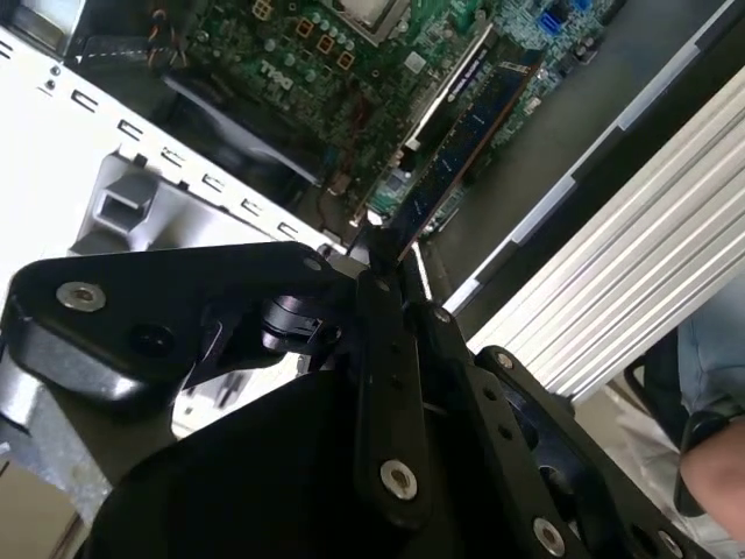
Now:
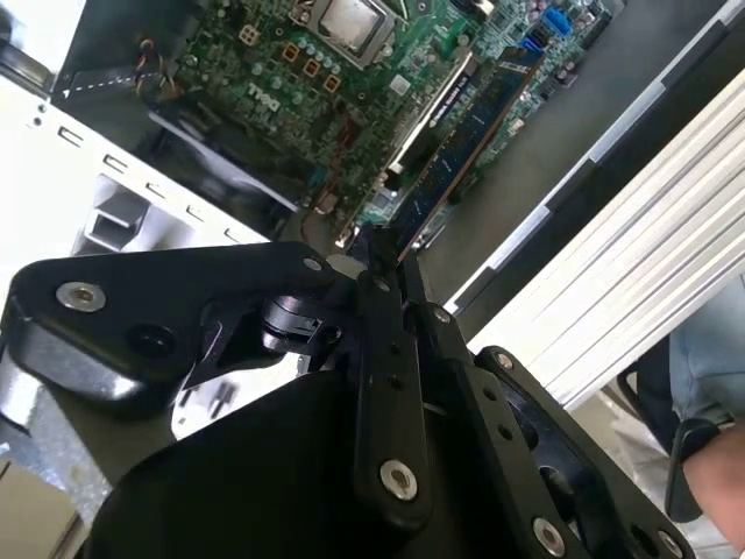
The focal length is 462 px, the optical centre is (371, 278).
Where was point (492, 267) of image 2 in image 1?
[515, 241]
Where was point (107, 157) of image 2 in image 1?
[122, 123]
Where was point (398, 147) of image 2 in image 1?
[415, 122]
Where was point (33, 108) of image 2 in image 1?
[46, 71]
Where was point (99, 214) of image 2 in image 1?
[108, 195]
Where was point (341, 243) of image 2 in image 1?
[355, 223]
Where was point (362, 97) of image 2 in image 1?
[376, 74]
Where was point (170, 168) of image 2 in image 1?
[186, 136]
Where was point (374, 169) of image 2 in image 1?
[389, 147]
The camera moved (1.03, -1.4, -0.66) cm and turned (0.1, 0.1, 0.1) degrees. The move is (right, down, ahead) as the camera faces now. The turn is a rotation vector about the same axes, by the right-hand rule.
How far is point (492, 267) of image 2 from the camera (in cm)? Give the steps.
Same point in image 1: (515, 241)
Lens distortion: small
Corrected for the turn = (515, 241) rotated by (-0.1, -0.1, -0.1) degrees = (514, 242)
Shift in y = 242 - 267 = -25 px
Pixels from centre = 242 - 278 = -36 px
Depth = (focal length * move down - pixels from centre * move ahead) / shift = (462 * (-1.4) - (-36) * (-0.66)) / (-25) = (-646.8 - 23.76) / (-25) = -670.56 / (-25) = 26.8 cm
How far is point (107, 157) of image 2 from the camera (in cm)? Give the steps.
Same point in image 1: (122, 123)
Lens distortion: small
Corrected for the turn = (122, 123) rotated by (-0.1, -0.1, -0.1) degrees = (121, 124)
Shift in y = 124 - 157 = -33 px
Pixels from centre = 124 - 278 = -154 px
Depth = (focal length * move down - pixels from centre * move ahead) / shift = (462 * (-1.4) - (-154) * (-0.66)) / (-33) = (-646.8 - 101.64) / (-33) = -748.44 / (-33) = 22.7 cm
